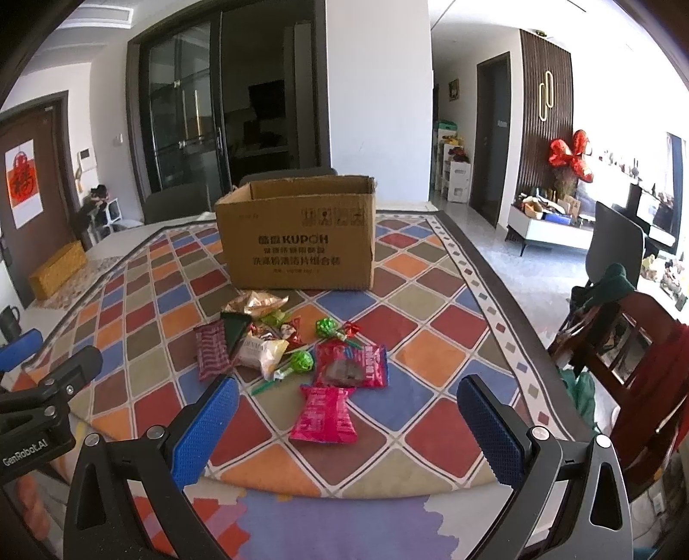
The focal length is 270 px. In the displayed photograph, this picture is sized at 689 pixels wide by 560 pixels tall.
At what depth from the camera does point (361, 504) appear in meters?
0.165

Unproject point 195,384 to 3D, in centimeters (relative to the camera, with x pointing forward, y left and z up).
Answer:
(26.6, 18.1, -10.4)

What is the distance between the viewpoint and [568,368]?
17.04 inches

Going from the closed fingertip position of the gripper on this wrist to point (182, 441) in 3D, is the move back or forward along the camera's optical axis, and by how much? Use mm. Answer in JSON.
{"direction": "back", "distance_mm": 71}

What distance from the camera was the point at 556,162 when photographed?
5.586 feet

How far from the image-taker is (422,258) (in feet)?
1.613

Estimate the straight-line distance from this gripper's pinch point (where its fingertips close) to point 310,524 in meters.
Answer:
0.148

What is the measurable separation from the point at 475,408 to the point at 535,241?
255.1 centimetres

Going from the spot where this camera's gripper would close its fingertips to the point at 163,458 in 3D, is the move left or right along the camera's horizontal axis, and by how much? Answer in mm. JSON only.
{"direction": "left", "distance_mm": 52}

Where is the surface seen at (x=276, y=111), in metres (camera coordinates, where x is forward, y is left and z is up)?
(2.873, 0.979, 2.513)

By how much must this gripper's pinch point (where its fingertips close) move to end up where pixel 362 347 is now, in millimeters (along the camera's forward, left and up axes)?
(162, -15, -19)

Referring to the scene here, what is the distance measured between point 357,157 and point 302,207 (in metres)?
1.290

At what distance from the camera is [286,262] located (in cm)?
38.2

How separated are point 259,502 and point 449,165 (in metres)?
3.969

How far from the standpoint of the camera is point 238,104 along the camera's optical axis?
2.744m

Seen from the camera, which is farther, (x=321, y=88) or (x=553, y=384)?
(x=321, y=88)

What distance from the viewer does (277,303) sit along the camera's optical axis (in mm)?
354

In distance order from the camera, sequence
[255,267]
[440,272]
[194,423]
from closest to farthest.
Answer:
[194,423] < [255,267] < [440,272]

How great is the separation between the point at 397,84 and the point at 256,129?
8.897 feet

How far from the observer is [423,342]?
0.318 meters

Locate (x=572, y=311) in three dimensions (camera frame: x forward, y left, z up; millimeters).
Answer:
(487, -561, -37)

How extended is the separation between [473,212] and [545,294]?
1842mm

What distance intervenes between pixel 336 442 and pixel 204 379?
0.168 metres

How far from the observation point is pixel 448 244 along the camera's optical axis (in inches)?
21.46

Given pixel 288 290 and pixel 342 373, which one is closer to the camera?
pixel 342 373

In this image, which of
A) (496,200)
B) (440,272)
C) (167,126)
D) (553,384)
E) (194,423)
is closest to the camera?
(194,423)
